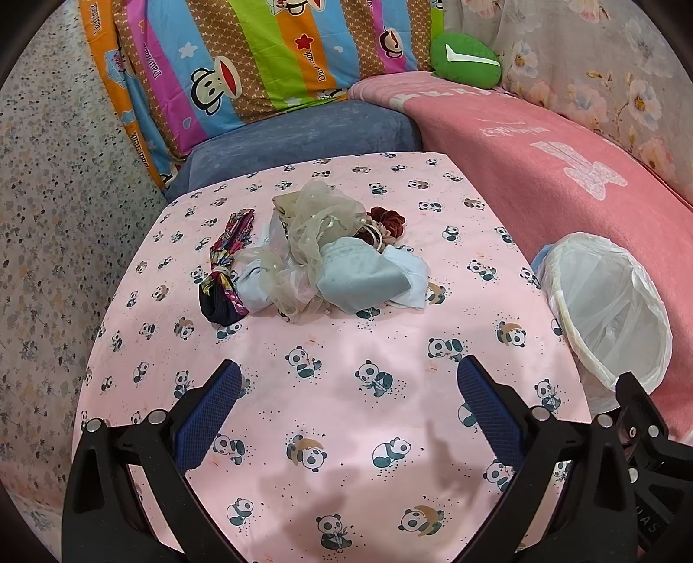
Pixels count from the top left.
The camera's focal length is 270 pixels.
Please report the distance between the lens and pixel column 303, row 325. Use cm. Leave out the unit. 27.9
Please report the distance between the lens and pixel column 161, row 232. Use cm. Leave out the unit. 45.6
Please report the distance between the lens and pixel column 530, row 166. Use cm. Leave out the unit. 40.2
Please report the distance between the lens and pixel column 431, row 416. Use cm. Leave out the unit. 20.3
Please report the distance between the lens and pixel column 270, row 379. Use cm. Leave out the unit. 24.3
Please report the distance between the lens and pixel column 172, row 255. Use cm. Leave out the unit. 39.2
